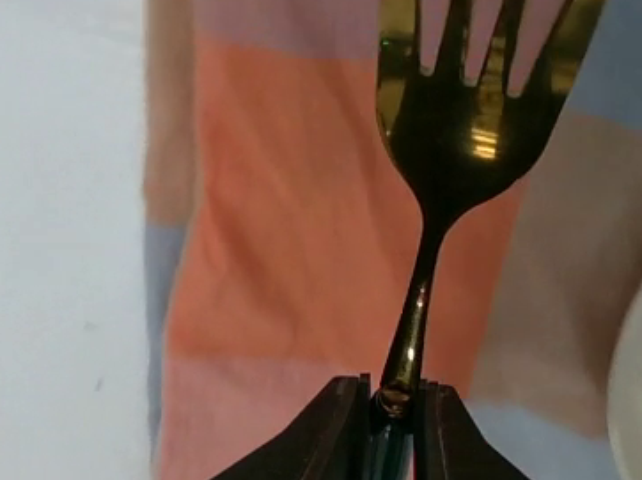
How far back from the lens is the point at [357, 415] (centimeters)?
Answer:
The point at [357, 415] sits about 12.9 cm away.
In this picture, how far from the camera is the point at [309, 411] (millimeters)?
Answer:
It's 122 mm away.
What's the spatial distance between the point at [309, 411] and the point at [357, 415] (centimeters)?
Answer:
I'd say 1.2 cm.
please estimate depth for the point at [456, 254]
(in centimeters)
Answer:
I'd estimate 19.8 cm.
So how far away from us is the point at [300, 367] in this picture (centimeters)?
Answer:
Looks like 22.9 cm.
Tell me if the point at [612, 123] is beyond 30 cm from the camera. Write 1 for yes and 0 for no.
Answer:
0
